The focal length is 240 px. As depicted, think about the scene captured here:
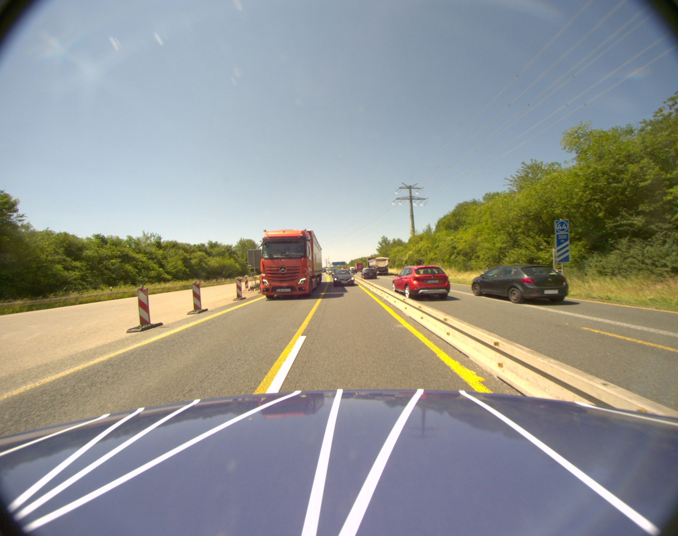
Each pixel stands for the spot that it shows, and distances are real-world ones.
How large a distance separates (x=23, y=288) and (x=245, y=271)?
4891 cm

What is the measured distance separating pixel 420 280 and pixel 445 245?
2156 cm

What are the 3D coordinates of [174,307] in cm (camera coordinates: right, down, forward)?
(-880, 197, 1266)

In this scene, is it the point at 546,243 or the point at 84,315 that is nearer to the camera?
the point at 84,315

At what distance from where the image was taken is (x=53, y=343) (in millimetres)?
6575

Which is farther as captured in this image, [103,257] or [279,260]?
[103,257]

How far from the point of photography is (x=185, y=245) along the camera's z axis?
153 ft

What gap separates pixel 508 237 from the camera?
17973 millimetres

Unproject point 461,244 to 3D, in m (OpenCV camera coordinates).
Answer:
(13.76, -3.00, 27.09)

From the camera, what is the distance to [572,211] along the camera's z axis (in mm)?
12727

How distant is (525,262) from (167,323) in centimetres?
2069

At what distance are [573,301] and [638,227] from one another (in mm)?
8301

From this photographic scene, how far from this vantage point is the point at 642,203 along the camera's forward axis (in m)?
10.6

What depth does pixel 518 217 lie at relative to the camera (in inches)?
668

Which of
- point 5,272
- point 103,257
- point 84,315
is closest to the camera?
point 84,315

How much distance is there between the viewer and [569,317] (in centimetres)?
694

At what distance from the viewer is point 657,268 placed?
1008cm

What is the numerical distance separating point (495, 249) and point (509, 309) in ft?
45.6

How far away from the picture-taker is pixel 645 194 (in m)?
11.1

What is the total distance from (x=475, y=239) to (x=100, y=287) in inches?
1605

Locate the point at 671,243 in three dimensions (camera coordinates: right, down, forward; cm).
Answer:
(1365, -114, 982)

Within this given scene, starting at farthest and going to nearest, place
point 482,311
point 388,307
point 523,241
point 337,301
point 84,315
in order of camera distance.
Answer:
point 523,241
point 84,315
point 337,301
point 388,307
point 482,311

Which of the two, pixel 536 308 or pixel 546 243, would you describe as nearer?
pixel 536 308
